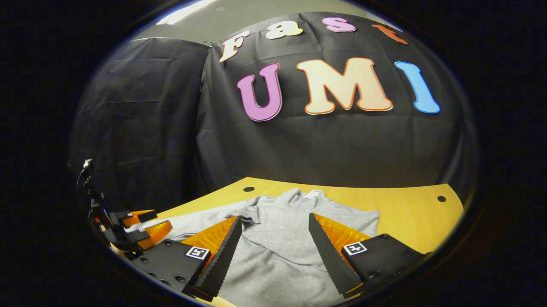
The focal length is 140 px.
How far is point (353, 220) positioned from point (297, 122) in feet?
1.573

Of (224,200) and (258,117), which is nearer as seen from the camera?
(224,200)

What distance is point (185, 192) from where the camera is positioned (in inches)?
34.29

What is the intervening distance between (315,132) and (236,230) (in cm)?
51.9

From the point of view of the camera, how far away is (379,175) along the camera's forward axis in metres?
0.436

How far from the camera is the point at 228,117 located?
2.554 ft

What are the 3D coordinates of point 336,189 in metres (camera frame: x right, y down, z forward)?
(0.266, 0.156, 0.530)

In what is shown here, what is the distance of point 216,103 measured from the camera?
798 millimetres

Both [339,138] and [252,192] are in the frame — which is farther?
[252,192]

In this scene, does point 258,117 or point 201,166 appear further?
point 201,166

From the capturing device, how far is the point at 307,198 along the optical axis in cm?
47.0

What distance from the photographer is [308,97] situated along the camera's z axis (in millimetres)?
517

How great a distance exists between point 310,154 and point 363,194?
11.93 inches

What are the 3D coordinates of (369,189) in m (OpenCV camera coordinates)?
(0.392, 0.154, 0.450)

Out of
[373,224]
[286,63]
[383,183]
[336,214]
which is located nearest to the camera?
[373,224]

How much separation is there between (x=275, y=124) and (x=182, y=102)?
74.9cm

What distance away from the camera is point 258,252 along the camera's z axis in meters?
0.234

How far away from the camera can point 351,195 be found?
1.479ft

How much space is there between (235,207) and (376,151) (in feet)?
1.944

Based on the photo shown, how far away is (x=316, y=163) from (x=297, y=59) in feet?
1.864

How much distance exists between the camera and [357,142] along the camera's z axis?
18.27 inches

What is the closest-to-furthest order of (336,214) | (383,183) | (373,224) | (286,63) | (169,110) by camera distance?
(373,224) → (336,214) → (383,183) → (286,63) → (169,110)

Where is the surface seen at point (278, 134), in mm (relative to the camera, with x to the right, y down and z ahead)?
(22, -118, 639)
